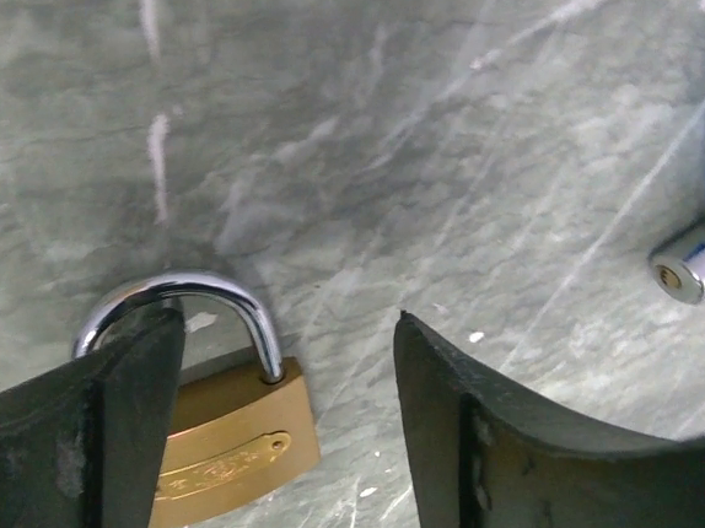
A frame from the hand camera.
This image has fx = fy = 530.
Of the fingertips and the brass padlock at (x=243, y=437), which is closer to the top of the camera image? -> the fingertips
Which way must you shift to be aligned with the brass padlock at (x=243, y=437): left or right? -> left
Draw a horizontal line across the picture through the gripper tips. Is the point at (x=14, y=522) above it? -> no
